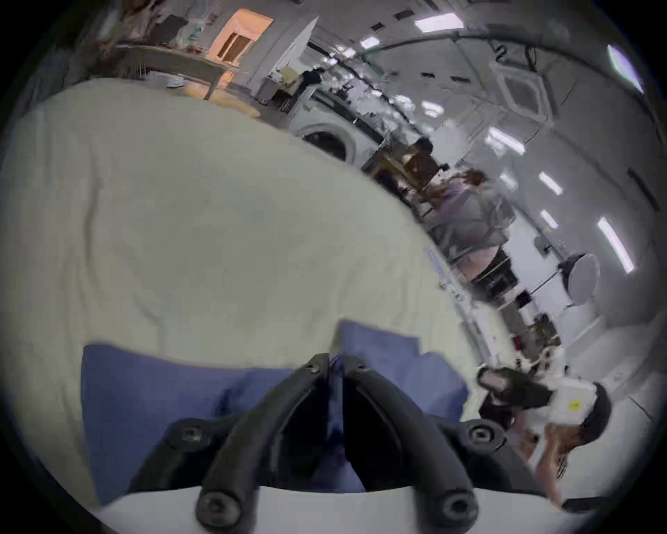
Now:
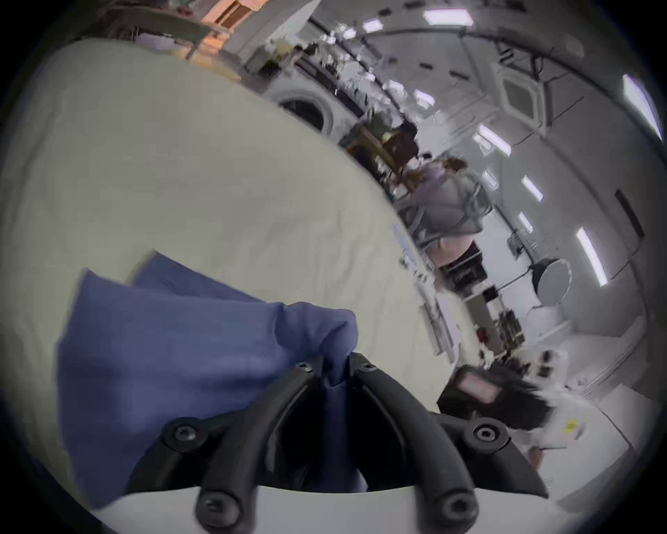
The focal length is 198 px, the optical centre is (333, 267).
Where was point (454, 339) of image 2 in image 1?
[491, 351]
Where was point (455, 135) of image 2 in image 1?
[468, 140]
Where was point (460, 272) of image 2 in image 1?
[491, 280]
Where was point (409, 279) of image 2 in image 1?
[447, 301]
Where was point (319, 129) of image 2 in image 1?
[342, 159]
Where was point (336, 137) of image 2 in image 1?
[359, 163]
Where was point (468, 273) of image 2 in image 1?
[499, 280]
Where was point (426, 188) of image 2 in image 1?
[451, 205]
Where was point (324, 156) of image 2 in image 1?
[360, 192]
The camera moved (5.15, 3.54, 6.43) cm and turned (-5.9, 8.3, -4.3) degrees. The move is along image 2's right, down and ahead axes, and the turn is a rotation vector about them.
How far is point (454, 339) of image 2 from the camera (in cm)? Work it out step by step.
In image 1: (491, 351)
Lens distortion: too large to triangulate
Estimated depth ~ 62.3 cm
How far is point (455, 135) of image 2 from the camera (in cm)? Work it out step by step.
In image 1: (468, 140)
Lens distortion: too large to triangulate
Estimated depth ~ 484.3 cm
